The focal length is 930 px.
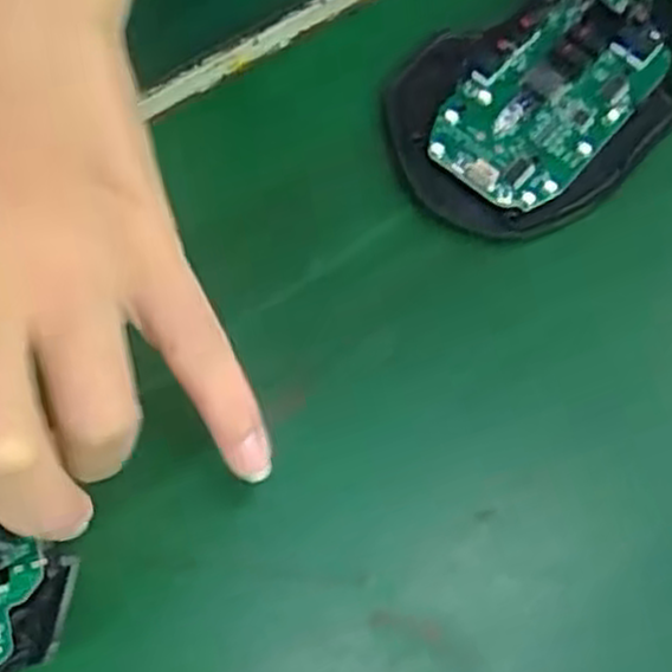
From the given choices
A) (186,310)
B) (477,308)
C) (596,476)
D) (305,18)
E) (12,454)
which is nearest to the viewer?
(12,454)

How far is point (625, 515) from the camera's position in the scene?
723mm

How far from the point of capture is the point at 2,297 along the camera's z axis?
186 millimetres

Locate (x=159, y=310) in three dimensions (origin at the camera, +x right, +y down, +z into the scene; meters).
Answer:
(-0.040, -0.006, 0.210)

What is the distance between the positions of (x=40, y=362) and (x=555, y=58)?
0.673 ft

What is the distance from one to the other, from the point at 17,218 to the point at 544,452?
26.09 inches

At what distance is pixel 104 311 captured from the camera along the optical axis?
197 millimetres

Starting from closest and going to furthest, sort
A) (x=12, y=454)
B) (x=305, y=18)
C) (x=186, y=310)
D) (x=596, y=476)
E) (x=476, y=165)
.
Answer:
(x=12, y=454) → (x=186, y=310) → (x=476, y=165) → (x=305, y=18) → (x=596, y=476)

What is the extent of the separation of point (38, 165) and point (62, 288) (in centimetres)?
2.5

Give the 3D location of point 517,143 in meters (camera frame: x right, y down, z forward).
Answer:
(0.056, -0.059, 0.298)

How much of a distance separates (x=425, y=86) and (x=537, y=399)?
1.787 feet

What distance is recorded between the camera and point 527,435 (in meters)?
0.811

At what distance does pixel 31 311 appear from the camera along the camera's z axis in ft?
0.618

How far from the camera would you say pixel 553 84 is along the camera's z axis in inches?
12.18

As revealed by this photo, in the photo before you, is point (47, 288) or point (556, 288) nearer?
point (47, 288)

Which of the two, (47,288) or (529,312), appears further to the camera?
(529,312)

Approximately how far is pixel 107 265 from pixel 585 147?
166 mm

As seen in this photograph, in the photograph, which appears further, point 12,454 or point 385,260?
point 385,260

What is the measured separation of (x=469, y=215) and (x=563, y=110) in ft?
0.173

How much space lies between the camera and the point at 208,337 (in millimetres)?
215

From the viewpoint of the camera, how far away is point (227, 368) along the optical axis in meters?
0.216

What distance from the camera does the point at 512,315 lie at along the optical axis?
839mm

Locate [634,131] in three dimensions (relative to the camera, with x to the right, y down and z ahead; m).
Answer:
(0.097, -0.066, 0.313)
